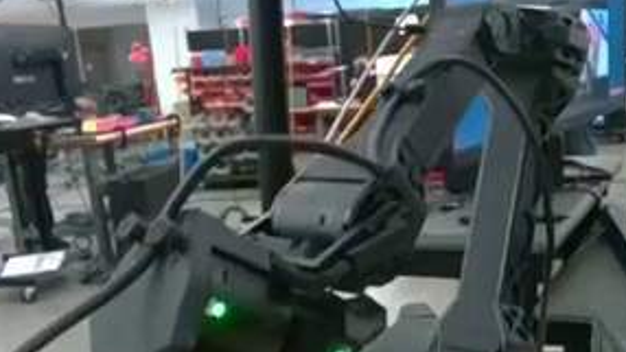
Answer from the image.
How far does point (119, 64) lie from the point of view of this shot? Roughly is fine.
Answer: 555 cm, roughly.
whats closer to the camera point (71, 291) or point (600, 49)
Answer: Point (600, 49) is the nearer one.
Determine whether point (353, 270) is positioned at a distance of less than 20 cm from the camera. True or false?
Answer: false
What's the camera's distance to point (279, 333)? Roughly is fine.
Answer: Close to 33 cm.
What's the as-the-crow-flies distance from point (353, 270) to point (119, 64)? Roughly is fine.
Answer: Approximately 542 cm.
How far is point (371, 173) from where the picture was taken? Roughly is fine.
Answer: It's 41 cm away.
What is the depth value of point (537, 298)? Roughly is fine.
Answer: The depth is 51 cm.
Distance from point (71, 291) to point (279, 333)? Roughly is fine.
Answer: About 410 cm apart.
